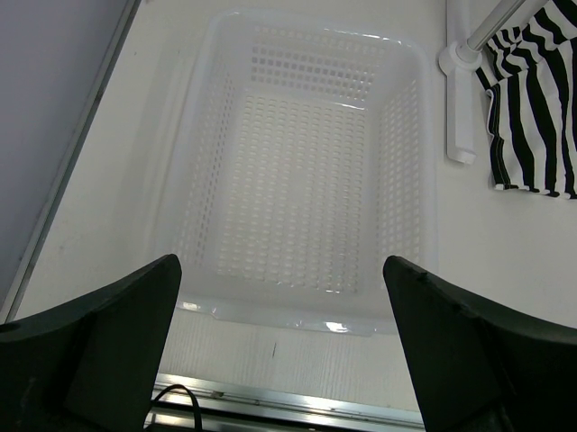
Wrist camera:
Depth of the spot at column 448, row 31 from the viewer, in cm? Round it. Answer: 56 cm
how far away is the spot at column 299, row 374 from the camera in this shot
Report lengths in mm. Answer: 386 mm
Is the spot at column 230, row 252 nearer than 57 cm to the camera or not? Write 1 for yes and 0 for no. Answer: 1
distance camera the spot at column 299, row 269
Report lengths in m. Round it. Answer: 0.42 m
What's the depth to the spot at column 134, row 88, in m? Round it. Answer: 0.47 m
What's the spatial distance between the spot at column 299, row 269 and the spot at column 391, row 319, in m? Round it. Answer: 0.13 m
